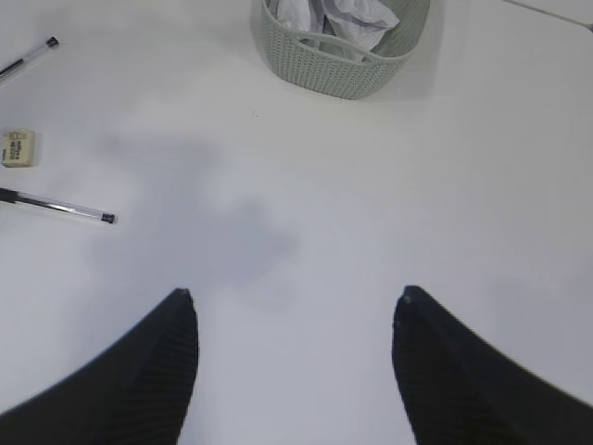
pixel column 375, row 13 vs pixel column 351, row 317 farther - Pixel column 375, row 13.
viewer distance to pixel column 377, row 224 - 0.443 m.
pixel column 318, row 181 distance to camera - 0.450 m.
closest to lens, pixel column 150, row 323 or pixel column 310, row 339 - Pixel column 150, row 323.
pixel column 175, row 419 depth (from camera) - 0.100 m.
